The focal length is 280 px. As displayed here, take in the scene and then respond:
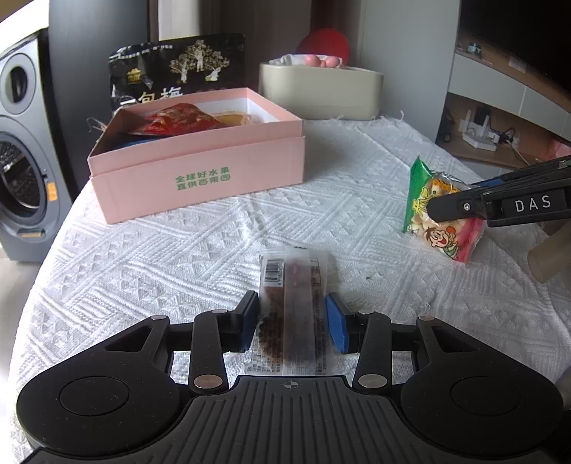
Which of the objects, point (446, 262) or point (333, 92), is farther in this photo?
point (333, 92)

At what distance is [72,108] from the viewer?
1.732ft

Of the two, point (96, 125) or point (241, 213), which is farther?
point (96, 125)

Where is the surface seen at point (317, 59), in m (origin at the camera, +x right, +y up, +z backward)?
(0.053, 0.295, -0.411)

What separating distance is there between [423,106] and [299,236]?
113.5 centimetres

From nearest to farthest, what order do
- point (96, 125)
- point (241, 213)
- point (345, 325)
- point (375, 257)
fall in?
point (345, 325) → point (375, 257) → point (241, 213) → point (96, 125)

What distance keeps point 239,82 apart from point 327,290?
38.7cm

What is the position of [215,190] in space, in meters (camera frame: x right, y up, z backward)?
(-0.063, 0.038, -0.246)

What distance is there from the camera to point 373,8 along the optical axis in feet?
2.514

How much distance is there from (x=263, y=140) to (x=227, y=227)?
0.082 metres

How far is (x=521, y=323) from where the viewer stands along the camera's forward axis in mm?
142

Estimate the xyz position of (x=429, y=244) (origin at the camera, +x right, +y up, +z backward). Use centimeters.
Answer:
(11.8, -1.0, -20.7)

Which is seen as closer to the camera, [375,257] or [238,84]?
[375,257]

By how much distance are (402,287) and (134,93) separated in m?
0.469

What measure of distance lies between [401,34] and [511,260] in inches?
41.34

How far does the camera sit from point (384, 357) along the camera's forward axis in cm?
6.9

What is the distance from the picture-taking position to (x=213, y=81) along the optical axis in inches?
15.84

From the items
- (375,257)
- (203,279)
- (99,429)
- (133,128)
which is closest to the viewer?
(99,429)

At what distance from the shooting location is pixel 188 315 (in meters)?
0.157

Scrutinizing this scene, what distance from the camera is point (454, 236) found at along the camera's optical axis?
181 mm

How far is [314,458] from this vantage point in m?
0.038

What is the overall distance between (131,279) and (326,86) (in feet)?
1.413

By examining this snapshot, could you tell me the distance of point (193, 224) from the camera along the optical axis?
0.736 ft
